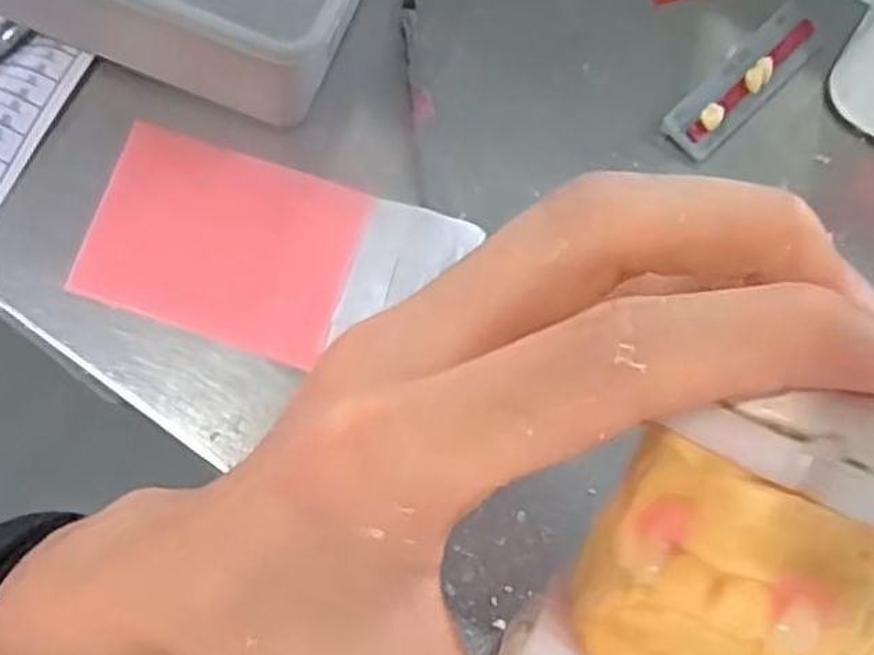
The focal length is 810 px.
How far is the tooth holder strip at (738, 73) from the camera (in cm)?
33.2
